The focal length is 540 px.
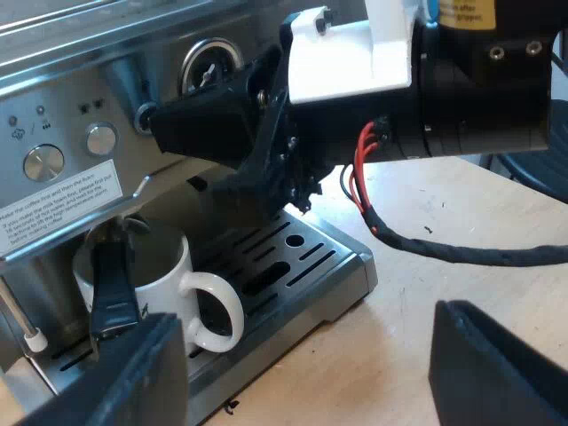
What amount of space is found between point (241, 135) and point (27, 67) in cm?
9.6

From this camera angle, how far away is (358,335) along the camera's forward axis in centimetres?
51.7

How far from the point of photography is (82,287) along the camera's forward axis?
0.37 metres

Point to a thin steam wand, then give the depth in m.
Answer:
(21, 319), 0.388 m

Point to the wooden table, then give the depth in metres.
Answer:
(461,231), 0.636 metres

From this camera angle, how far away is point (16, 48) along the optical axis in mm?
236

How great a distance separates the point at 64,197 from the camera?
27.3 centimetres

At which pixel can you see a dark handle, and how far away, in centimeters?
(113, 288), 29.7 centimeters

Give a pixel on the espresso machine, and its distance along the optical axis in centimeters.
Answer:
(80, 106), 25.7 centimeters

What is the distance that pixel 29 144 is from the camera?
0.25 m

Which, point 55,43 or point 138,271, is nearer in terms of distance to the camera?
point 55,43

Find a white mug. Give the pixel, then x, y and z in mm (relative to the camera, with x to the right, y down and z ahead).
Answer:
(169, 283), at (-84, 39, 373)

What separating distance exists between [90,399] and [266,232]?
466mm

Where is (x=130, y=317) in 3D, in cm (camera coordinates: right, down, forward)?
(-8.4, 4.7, 28.2)

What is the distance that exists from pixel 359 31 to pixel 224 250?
336 mm

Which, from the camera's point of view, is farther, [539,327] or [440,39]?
[539,327]

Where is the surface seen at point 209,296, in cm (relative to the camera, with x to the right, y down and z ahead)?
(-7.3, 6.3, 48.2)

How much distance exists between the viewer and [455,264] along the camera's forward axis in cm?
59.3

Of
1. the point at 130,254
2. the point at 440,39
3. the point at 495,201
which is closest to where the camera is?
the point at 440,39

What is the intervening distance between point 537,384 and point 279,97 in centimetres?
16.8

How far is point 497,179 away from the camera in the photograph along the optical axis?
71.6 centimetres

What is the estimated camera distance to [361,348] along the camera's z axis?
0.51 meters
